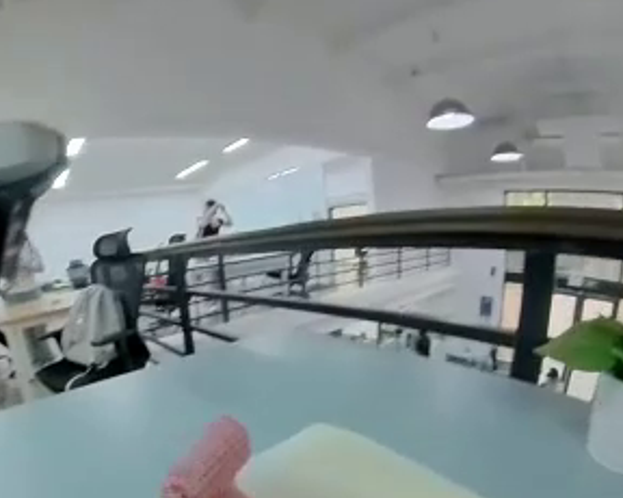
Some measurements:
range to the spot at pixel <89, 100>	261.5 cm.
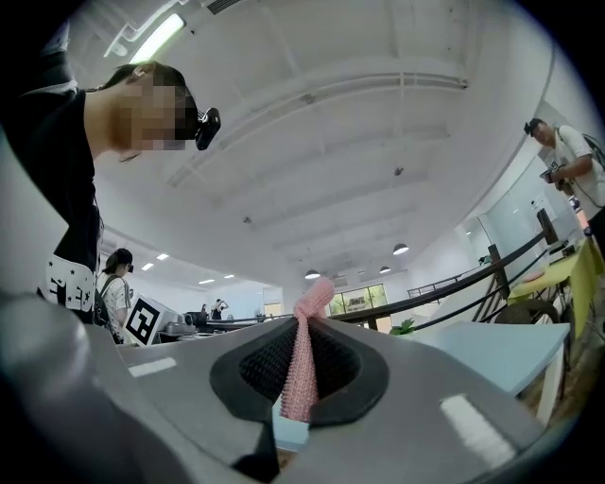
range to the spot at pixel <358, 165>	281.3 cm.
